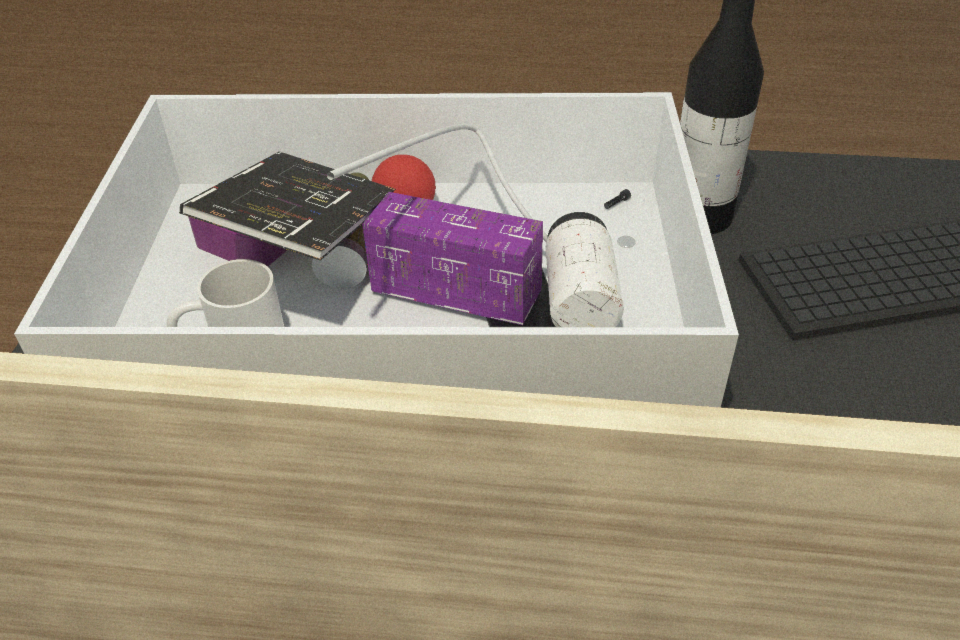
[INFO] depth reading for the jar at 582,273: 84 centimetres
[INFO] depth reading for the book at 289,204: 88 centimetres
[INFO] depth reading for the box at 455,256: 88 centimetres
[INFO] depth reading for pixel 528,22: 324 centimetres
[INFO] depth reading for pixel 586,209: 107 centimetres
